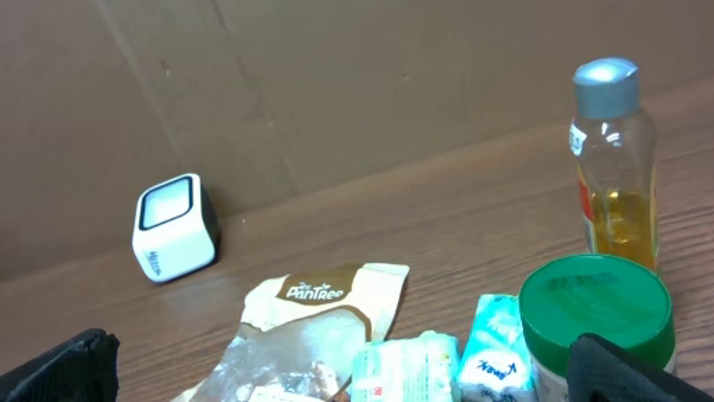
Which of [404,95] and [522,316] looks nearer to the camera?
[522,316]

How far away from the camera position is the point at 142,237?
53.9 centimetres

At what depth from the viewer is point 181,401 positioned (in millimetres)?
320

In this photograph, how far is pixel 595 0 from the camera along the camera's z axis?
20.57 inches

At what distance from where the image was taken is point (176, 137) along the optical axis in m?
0.632

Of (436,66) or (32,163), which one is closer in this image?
(436,66)

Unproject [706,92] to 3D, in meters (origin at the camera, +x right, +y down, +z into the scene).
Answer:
(0.408, -0.127, 0.523)

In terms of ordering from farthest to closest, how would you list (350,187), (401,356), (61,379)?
(350,187) > (401,356) > (61,379)

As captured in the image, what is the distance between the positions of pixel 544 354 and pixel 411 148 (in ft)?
1.422

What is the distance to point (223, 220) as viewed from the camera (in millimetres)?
671

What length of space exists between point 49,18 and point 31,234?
36.0cm

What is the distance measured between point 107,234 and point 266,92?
365mm

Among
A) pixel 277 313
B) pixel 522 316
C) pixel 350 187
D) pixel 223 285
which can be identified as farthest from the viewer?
pixel 350 187

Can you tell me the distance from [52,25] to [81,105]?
0.347ft

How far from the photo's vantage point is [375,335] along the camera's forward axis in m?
0.344

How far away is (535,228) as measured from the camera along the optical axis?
411 millimetres

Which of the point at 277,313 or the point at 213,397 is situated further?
the point at 277,313

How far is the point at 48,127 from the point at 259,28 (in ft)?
1.150

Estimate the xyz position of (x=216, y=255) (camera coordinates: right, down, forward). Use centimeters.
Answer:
(-17.8, 6.8, 57.2)

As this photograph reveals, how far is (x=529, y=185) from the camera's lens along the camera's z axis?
0.475 m

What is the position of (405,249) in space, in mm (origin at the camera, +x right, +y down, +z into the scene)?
(48, 48, 451)

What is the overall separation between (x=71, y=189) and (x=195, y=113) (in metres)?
0.250

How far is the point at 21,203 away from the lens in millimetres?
704
